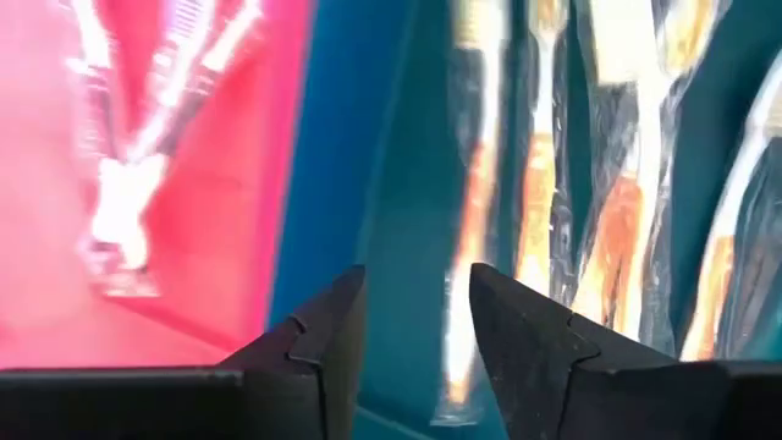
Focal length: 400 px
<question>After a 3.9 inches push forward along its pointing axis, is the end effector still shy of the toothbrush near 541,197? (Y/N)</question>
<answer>N</answer>
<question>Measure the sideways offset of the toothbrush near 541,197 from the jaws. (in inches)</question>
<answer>1.9 inches to the right</answer>
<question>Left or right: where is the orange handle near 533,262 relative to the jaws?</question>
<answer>Right</answer>
